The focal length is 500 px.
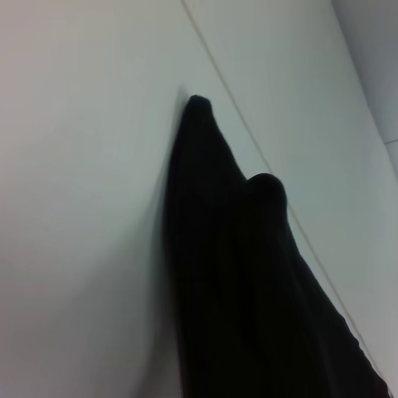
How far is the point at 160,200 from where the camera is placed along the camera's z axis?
0.754 feet

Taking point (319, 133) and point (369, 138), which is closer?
point (319, 133)

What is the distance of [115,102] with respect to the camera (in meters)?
0.217

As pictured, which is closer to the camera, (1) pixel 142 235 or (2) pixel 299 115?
(1) pixel 142 235

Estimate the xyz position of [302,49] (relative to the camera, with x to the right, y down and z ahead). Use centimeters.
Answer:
(11.3, -16.4, 55.8)

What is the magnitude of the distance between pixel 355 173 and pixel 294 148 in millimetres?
247

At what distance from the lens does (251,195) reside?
0.880 feet

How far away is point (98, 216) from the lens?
18.9 cm

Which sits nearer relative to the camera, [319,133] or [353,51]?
[319,133]

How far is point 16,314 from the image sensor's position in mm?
147

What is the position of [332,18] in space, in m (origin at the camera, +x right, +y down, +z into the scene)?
(0.208, -0.283, 0.797)

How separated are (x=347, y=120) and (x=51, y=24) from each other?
576 millimetres

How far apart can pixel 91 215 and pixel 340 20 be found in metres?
0.778

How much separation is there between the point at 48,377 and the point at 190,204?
11.3 centimetres

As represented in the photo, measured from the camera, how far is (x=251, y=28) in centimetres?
41.5

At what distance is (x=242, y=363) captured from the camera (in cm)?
22.6

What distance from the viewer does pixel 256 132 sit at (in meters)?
0.363
